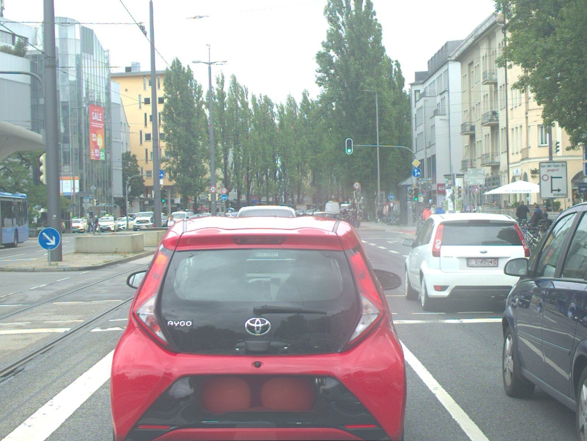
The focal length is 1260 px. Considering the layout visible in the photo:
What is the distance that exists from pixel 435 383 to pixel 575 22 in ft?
122

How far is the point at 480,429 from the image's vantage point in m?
8.63

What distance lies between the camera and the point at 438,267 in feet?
59.6

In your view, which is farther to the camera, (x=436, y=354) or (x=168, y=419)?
(x=436, y=354)

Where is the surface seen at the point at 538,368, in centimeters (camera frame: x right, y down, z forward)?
(183, 109, 940)

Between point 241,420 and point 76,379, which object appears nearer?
point 241,420

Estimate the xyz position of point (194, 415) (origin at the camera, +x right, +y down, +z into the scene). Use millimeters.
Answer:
(-505, 985, 6410)

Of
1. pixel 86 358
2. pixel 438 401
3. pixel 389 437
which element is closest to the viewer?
pixel 389 437

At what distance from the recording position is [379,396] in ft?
21.1

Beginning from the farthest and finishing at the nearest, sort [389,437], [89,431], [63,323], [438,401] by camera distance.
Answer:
[63,323], [438,401], [89,431], [389,437]

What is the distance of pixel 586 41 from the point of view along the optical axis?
38.8m

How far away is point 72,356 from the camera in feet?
42.5

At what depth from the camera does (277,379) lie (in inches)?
254

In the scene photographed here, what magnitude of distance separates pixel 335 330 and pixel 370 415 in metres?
0.47

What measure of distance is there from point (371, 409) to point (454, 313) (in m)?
11.9

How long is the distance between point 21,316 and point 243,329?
40.6ft

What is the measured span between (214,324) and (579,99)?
136 feet

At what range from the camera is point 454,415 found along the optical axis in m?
9.20

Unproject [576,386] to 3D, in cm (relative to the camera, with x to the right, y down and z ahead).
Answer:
(156, 90, 694)

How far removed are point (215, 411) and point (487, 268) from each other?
459 inches

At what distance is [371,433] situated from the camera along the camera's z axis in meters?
6.42

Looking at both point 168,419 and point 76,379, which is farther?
point 76,379

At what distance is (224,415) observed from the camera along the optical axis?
6458 millimetres
